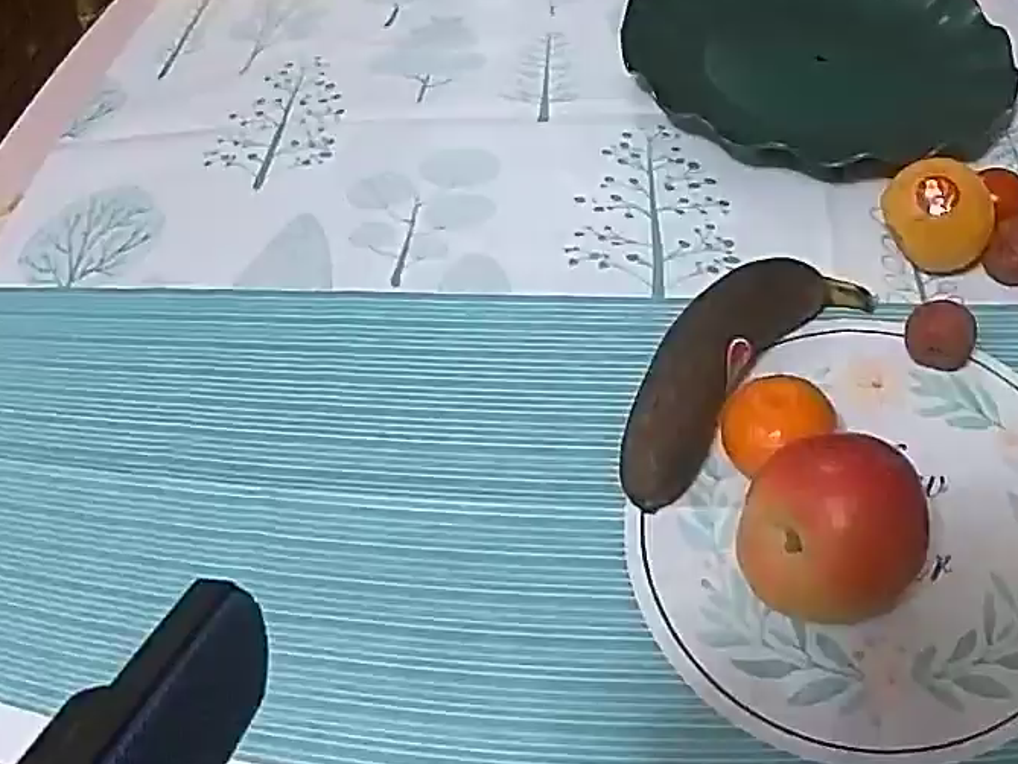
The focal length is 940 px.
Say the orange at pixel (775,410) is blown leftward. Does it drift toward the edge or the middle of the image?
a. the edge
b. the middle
b

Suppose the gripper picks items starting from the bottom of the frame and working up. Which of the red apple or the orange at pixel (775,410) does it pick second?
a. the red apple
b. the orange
b

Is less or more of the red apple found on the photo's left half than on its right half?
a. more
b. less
b

